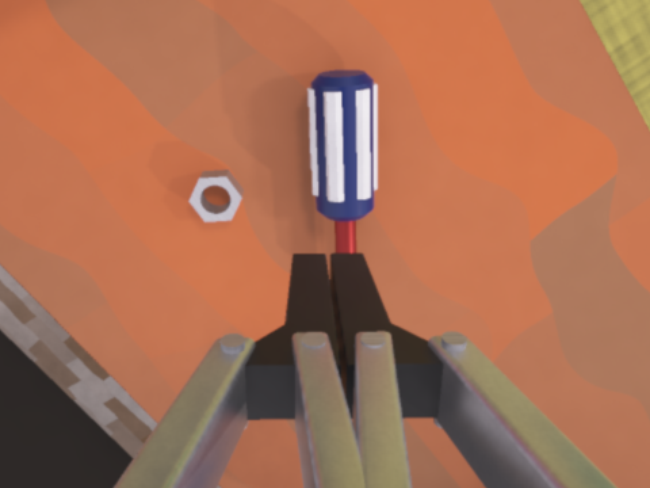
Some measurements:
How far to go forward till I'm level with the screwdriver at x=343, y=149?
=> 8.3 cm
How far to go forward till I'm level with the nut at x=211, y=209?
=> 10.1 cm
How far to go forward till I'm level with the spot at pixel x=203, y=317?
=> 10.6 cm
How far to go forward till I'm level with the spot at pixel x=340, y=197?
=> 8.2 cm
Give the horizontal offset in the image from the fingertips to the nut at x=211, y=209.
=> Left: 4.2 cm
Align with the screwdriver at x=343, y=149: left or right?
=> Right
